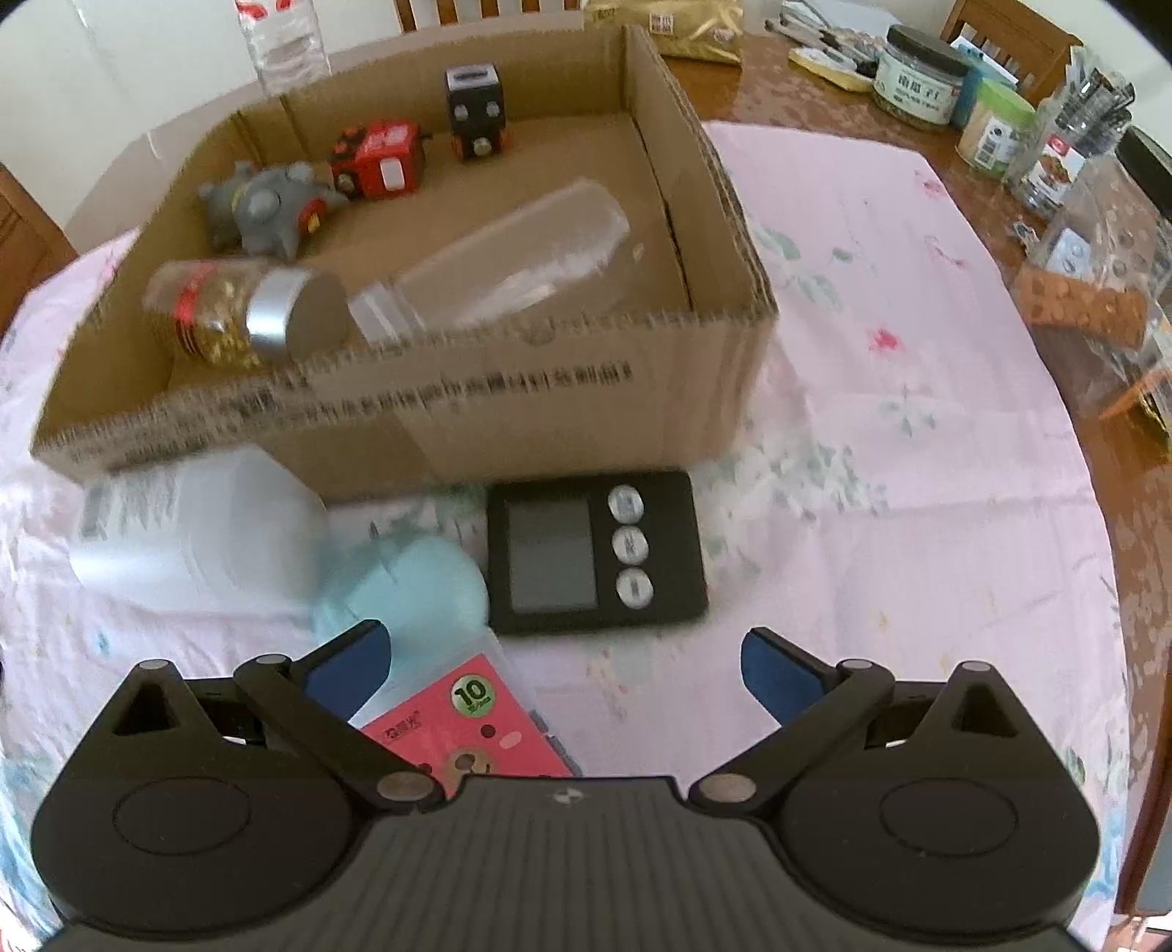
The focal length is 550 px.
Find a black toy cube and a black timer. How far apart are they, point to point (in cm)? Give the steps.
Black toy cube: pixel (474, 87), depth ~ 20.6 cm
Black timer: pixel (584, 553), depth ~ 17.3 cm
Offset across the image ~ 22.5 cm
Depth offset = 20.6 - 17.3 = 3.3 cm
Total distance = sqrt(offset across the image**2 + depth offset**2) = sqrt(22.5**2 + 3.3**2) = 22.7 cm
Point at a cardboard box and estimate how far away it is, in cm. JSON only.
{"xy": [649, 384], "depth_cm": 13.5}
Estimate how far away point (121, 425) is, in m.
0.122
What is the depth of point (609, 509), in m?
0.177
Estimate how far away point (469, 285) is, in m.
0.148
